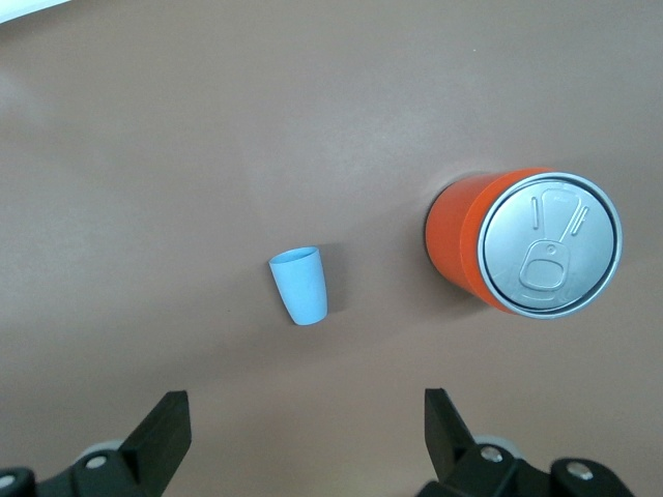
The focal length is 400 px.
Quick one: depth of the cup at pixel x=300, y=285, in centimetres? 59.5 cm
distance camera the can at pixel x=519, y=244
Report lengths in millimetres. 450 mm
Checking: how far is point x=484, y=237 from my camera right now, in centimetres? 45.1 cm
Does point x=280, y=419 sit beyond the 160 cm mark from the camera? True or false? false
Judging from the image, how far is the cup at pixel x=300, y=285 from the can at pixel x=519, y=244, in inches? 11.9 in
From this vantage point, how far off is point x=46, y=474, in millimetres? 688 mm
